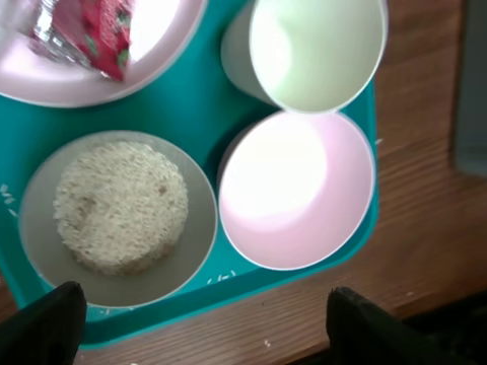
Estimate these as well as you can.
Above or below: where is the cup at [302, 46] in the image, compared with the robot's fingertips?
Above.
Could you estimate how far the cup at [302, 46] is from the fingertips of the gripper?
Approximately 197 mm.
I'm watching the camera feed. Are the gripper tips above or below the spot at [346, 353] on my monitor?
Above.
